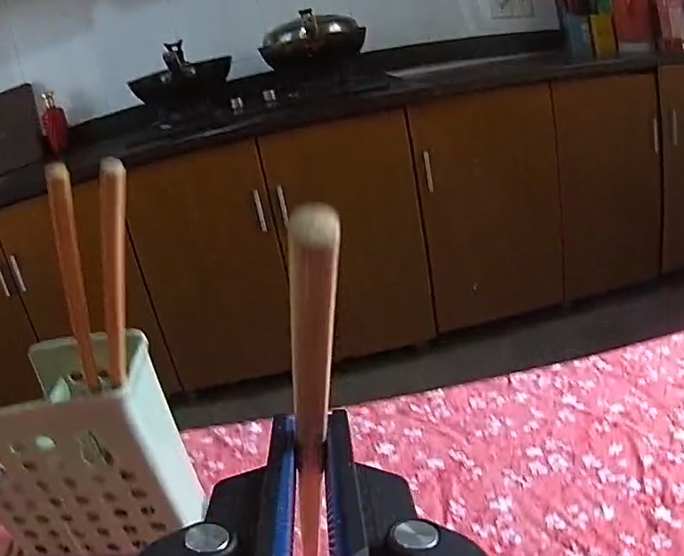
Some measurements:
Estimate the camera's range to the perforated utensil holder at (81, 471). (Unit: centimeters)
around 25.0 cm
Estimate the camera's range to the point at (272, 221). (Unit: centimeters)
around 138.7 cm
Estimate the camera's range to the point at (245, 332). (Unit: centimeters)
around 149.9 cm
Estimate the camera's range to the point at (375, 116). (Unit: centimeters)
around 131.7 cm
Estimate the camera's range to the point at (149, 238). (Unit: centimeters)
around 136.1 cm
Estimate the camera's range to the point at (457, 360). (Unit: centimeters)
around 154.5 cm
